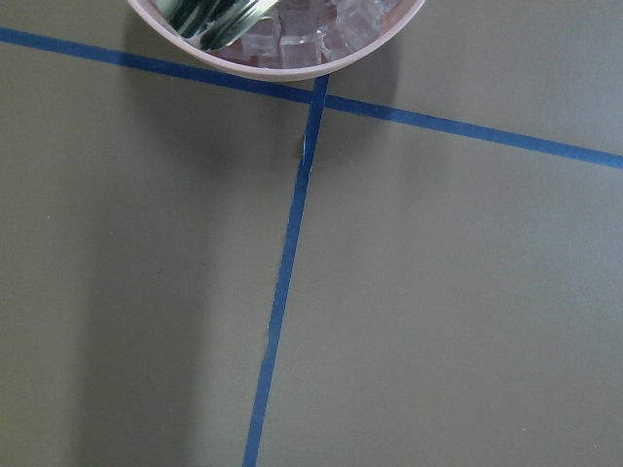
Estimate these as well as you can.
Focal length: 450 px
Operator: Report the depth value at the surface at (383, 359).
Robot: Roughly 0.358 metres
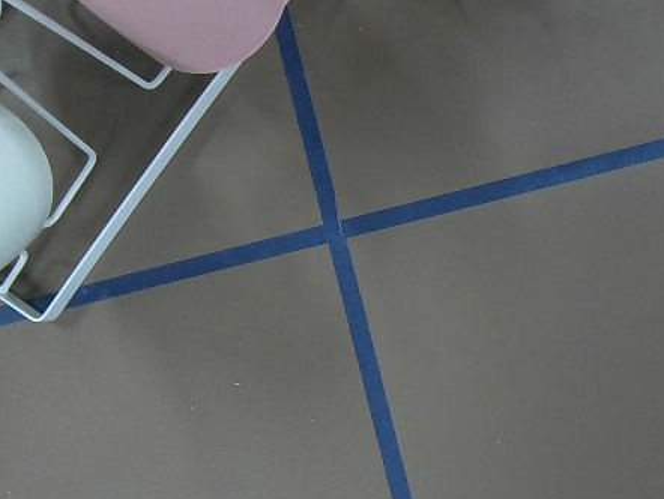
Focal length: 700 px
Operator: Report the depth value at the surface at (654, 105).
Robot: Roughly 0.360 metres
